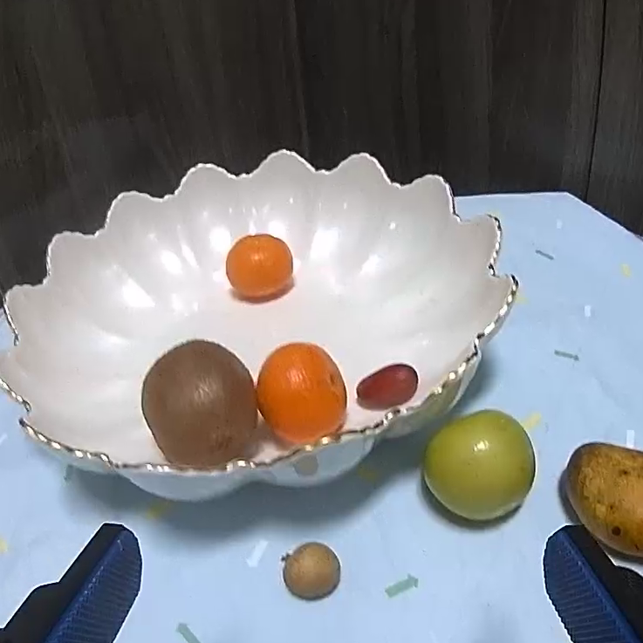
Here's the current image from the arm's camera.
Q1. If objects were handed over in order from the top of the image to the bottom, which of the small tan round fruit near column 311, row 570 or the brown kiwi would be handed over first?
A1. the brown kiwi

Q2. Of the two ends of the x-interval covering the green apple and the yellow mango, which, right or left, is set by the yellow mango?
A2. right

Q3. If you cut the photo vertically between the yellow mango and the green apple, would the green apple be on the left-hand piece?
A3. yes

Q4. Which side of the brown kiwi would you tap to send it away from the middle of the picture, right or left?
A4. right

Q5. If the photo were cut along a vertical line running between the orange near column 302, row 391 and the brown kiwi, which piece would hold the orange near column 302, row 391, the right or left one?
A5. right

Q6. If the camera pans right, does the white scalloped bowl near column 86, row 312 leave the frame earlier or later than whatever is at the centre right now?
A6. earlier

